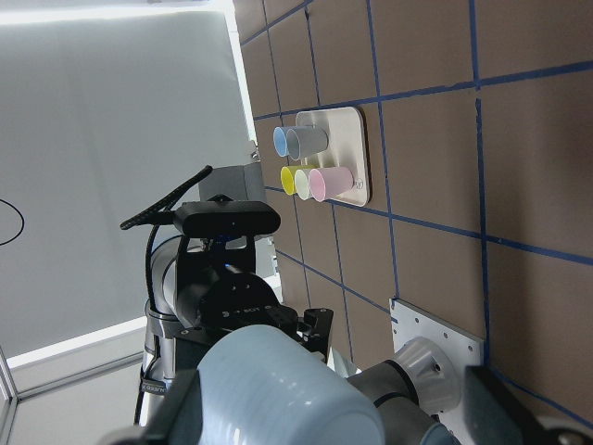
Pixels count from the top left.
From where the camera stands, is the point at (443,306) or the point at (56,216) closer? Tell me briefly.
The point at (443,306) sits closer.
From where the camera stands, is the point at (545,400) or the point at (136,221) closer? Tell me briefly.
The point at (136,221) sits closer.
From where the camera stands, is the point at (15,169) or the point at (410,121) closer? Tell me briefly.
The point at (410,121) sits closer.
How far away does the point at (428,291) sit from the point where this was shot? Use inches. Tell me briefly.
Close to 33.6 inches.
